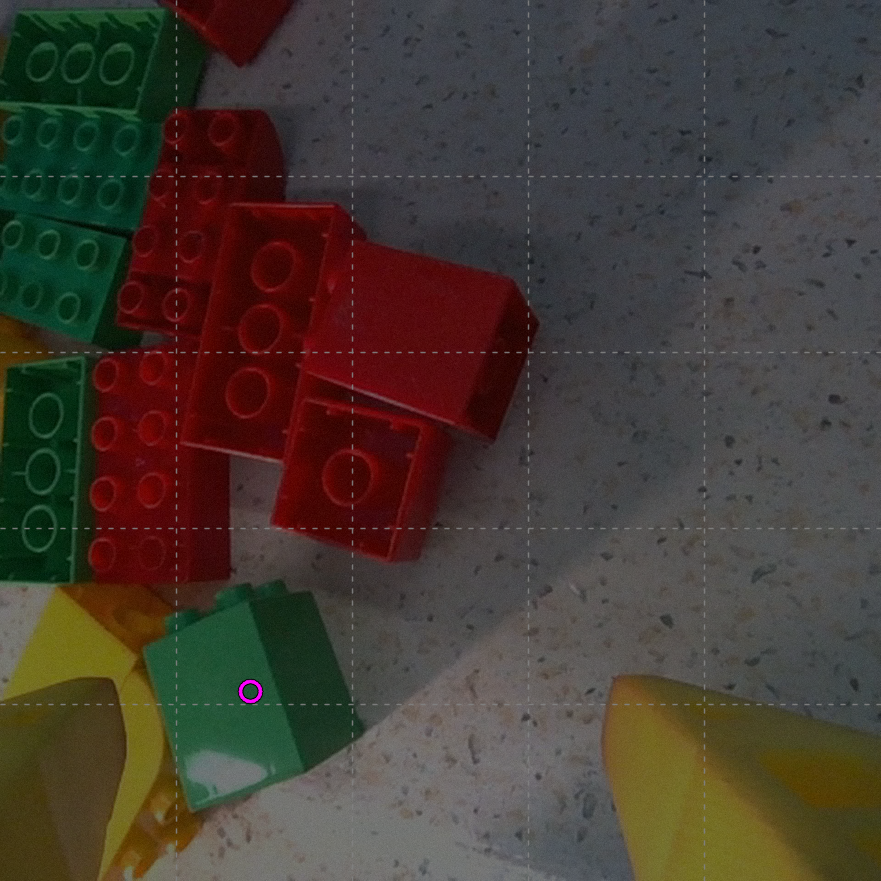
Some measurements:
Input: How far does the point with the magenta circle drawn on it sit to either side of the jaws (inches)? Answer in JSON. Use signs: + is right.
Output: {"right_in": -1}
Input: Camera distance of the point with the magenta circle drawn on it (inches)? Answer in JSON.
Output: {"answer_in": 6}
